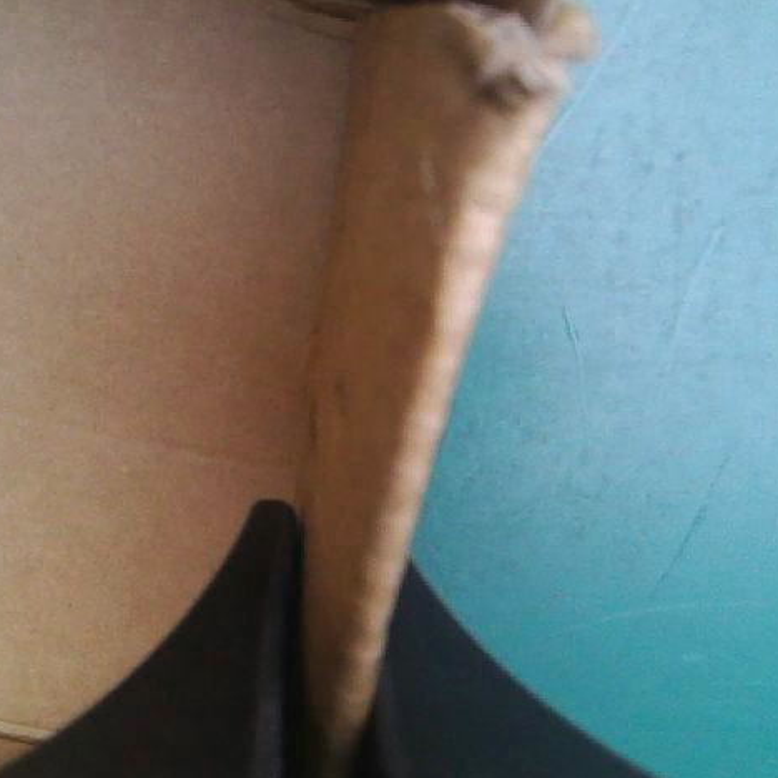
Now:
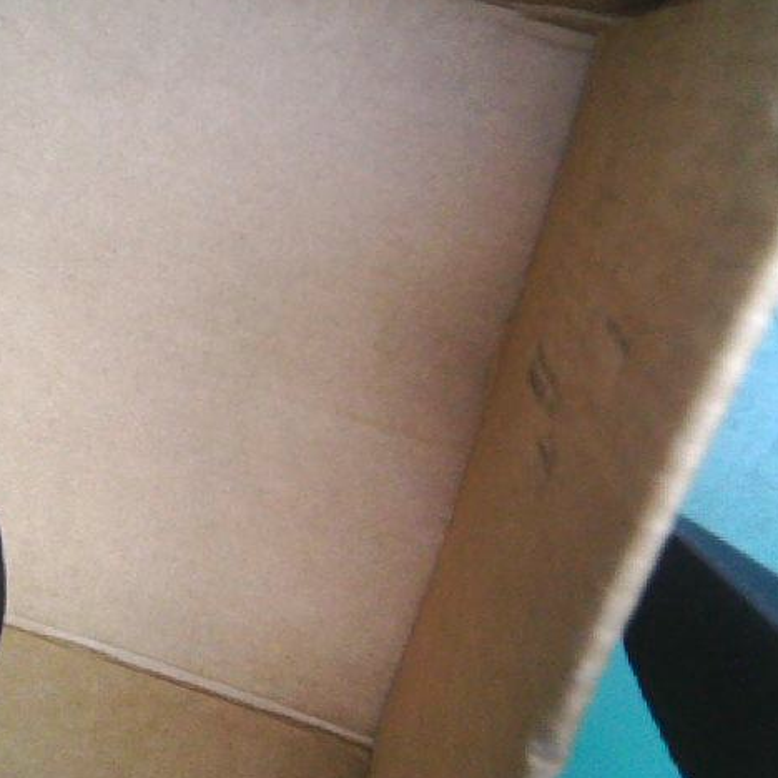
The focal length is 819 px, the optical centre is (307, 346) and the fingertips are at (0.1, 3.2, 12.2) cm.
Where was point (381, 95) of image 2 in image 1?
[155, 96]
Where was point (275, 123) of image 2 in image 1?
[39, 131]
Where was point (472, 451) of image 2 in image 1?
[299, 467]
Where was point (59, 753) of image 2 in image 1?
out of view
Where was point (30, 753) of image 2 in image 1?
out of view
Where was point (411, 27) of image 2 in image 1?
[178, 20]
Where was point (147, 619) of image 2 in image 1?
out of view
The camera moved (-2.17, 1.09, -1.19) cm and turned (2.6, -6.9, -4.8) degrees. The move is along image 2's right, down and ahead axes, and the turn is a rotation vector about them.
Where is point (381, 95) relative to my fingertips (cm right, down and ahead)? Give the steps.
In image 1: (155, 96)
Lens distortion: small
With the camera's turn undone = (155, 96) rotated by (-2.6, 6.9, 4.8) degrees = (276, 132)
Parallax in x = 276 − 381 = -105 px
Pixels from centre = 276 − 307 = -31 px
Depth = (focal length × move right − pixels from centre × move ahead) ÷ parallax = (819 × (-2.17) − (-31) × (-1.19)) ÷ (-105) = (-1777.23 − 36.89) ÷ (-105) = -1814.12 ÷ (-105) = 17.3 cm
Right of the camera = (x − centre x) × depth ÷ focal length = (381 − 307) × 17.3 ÷ 819 = 1.6 cm
Down from the camera = (y − centre y) × depth ÷ focal length = (95 − 346) × 17.3 ÷ 819 = -5.3 cm
Offset = (right, down, depth) − fingertips = (1.6, -5.3, 17.3) − (0.1, 3.2, 12.2) = (1.5, -8.5, 5.1) cm
Between the fingers? no
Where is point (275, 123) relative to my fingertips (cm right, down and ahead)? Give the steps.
In image 1: (39, 131)
Lens distortion: small
With the camera's turn undone = (39, 131) rotated by (-2.6, 6.9, 4.8) degrees = (163, 159)
Parallax in x = 163 − 275 = -112 px
Pixels from centre = 163 − 307 = -144 px
Depth = (focal length × move right − pixels from centre × move ahead) ÷ parallax = (819 × (-2.17) − (-144) × (-1.19)) ÷ (-112) = (-1777.23 − 171.36) ÷ (-112) = -1948.59 ÷ (-112) = 17.4 cm
Right of the camera = (x − centre x) × depth ÷ focal length = (275 − 307) × 17.4 ÷ 819 = -0.7 cm
Down from the camera = (y − centre y) × depth ÷ focal length = (123 − 346) × 17.4 ÷ 819 = -4.7 cm
Offset = (right, down, depth) − fingertips = (-0.7, -4.7, 17.4) − (0.1, 3.2, 12.2) = (-0.8, -7.9, 5.2) cm
Between the fingers? no
